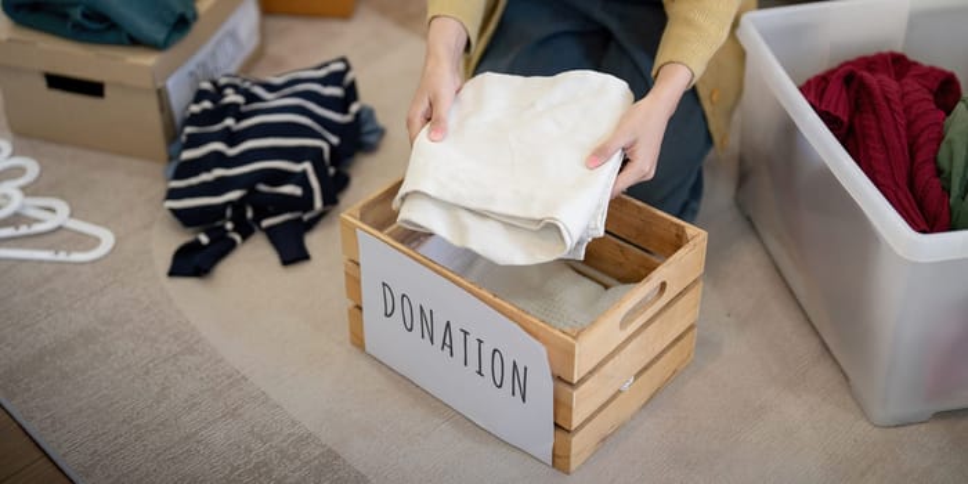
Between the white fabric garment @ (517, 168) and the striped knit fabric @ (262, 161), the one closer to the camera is the white fabric garment.
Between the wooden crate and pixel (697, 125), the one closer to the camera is the wooden crate.
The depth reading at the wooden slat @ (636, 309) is 2.12 m.
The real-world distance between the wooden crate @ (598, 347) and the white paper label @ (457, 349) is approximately 0.20 m.
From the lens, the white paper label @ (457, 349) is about 2.09 m away.
